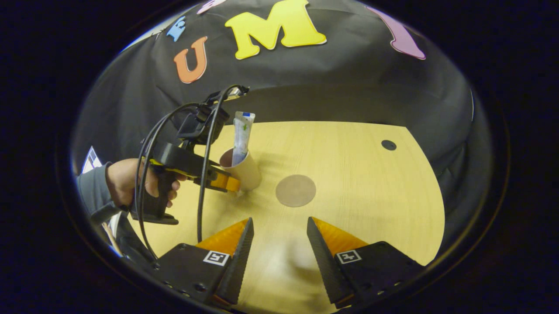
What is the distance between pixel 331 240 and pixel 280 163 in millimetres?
316

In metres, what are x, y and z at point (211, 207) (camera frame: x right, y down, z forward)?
(-0.179, 0.136, 0.314)

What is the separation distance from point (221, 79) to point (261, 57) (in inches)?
8.72

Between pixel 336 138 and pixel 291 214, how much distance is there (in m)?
0.306

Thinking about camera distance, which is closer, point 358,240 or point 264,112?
point 358,240

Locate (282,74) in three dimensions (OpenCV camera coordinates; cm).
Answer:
(0.7, -34.6, 40.7)

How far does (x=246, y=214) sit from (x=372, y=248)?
0.902ft

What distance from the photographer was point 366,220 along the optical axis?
0.723 feet

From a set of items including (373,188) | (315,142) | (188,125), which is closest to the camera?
(188,125)

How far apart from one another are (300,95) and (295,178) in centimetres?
33.8

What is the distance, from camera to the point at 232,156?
0.333 meters

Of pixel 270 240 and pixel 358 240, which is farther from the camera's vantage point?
pixel 270 240

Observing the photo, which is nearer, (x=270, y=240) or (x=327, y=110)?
(x=270, y=240)

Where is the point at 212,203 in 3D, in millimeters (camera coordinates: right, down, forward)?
(-178, 127, 324)

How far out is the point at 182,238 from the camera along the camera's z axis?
244mm

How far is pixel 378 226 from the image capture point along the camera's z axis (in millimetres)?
202

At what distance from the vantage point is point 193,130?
0.609 ft

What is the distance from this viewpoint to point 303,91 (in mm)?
438

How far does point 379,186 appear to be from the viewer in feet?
0.883

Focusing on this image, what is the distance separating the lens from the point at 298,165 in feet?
1.238

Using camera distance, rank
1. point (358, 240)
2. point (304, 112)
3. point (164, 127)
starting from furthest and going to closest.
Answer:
point (164, 127) → point (304, 112) → point (358, 240)

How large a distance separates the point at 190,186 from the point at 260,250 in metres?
0.319

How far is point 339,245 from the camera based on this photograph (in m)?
0.083
